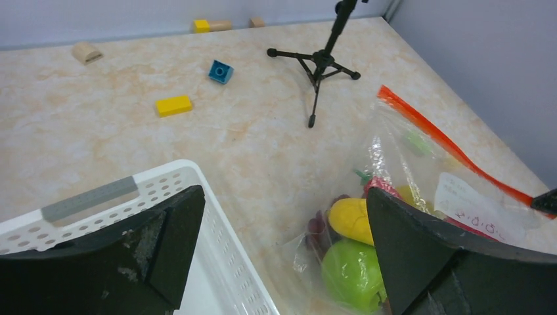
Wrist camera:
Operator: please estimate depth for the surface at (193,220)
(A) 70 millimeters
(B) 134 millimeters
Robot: B
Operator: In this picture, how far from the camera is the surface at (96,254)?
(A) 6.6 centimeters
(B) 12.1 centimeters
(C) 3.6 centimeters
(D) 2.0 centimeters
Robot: A
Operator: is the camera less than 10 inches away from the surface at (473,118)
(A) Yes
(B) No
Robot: B
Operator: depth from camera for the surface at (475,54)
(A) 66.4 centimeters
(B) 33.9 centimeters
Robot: A
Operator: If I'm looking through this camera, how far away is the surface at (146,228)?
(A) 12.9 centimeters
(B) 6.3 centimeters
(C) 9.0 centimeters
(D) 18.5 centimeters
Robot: C
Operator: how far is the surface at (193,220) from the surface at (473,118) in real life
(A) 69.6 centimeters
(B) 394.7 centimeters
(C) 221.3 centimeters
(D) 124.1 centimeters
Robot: A
